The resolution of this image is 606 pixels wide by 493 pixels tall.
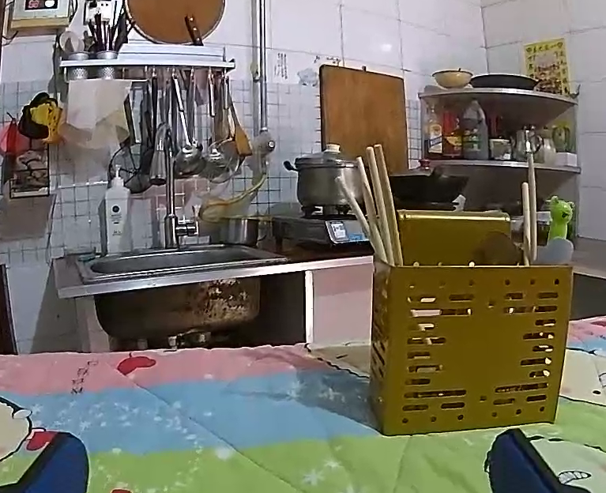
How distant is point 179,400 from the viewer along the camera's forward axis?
0.39m

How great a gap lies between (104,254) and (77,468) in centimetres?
151.8

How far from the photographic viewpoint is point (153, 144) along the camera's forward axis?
4.951 feet

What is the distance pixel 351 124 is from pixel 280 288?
3.016 ft

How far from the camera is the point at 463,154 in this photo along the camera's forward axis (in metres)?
2.12

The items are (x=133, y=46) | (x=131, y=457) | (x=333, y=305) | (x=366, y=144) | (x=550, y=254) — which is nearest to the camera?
(x=131, y=457)

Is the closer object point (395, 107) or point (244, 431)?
point (244, 431)

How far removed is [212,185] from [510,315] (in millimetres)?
1429

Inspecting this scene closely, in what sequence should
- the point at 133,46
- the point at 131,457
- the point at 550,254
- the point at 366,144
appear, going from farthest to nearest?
the point at 366,144 > the point at 133,46 > the point at 550,254 > the point at 131,457

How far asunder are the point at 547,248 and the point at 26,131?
4.438ft

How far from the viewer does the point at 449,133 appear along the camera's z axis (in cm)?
214.2

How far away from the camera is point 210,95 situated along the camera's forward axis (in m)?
1.63

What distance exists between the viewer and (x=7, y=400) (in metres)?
0.37

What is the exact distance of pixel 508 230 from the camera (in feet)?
1.36

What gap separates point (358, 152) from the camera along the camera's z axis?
198.3cm

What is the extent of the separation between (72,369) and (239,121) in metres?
1.39

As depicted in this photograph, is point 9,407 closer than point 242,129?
Yes

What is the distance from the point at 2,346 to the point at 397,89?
1.87 m

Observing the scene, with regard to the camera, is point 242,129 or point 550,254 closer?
point 550,254

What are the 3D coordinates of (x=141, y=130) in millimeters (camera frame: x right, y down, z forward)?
(-528, -391, 1524)

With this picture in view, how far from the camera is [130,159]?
1520mm

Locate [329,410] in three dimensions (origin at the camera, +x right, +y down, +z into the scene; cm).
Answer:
(2.2, 13.2, 38.1)

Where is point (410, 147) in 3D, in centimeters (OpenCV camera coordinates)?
(48.2, -45.2, 214.2)
